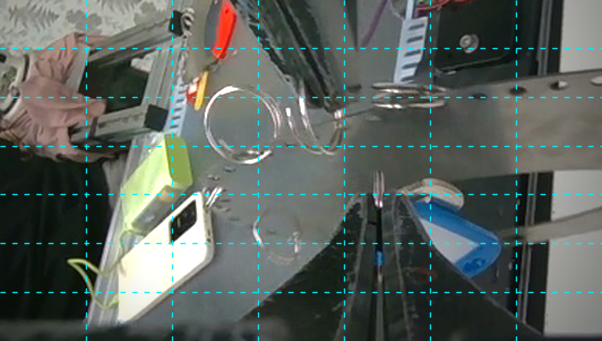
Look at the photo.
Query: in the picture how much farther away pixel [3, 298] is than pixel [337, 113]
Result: 82.5 centimetres
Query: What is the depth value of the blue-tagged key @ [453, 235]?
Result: 16.0 centimetres
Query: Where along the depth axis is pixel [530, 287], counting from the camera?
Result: 39.2 centimetres
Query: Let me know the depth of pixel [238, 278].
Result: 62.1 centimetres
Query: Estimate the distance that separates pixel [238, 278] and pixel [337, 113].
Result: 47.0 centimetres
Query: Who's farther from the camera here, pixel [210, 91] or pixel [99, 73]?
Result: Pixel [99, 73]
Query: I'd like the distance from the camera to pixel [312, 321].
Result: 8.0 centimetres
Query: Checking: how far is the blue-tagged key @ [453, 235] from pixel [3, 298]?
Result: 95.7 centimetres
